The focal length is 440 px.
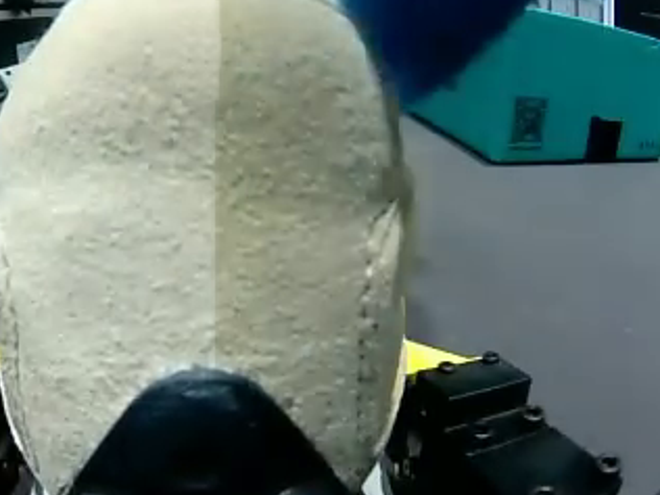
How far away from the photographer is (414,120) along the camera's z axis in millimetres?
513

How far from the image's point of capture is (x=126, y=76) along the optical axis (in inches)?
1.82

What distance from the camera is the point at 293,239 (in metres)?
0.06

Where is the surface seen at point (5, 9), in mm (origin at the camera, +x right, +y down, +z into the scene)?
(-1476, -1108, 1433)

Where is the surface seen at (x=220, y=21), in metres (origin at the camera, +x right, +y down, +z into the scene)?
(-0.012, -0.027, 0.047)

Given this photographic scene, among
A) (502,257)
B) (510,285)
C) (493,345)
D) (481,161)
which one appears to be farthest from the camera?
(481,161)

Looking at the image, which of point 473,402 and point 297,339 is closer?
point 297,339

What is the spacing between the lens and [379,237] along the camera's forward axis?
0.06m

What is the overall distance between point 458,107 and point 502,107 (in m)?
0.07

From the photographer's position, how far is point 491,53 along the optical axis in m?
0.35

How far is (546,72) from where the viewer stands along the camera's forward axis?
34.7cm

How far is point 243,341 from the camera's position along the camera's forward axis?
0.05 m

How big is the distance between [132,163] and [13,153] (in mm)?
19

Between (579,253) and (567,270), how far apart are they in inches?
1.05

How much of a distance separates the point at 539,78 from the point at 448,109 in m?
0.12

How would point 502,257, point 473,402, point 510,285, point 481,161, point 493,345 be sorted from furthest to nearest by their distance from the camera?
point 481,161 > point 502,257 > point 510,285 > point 493,345 > point 473,402

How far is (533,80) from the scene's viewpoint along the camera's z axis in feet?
1.14

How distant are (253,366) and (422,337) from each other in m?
0.13

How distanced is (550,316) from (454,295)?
0.05 m

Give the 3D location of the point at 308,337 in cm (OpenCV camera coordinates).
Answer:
(-0.3, 1.2, 5.8)

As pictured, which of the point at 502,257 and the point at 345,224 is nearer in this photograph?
the point at 345,224

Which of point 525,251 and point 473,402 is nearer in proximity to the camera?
point 473,402

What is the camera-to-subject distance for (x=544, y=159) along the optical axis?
390mm
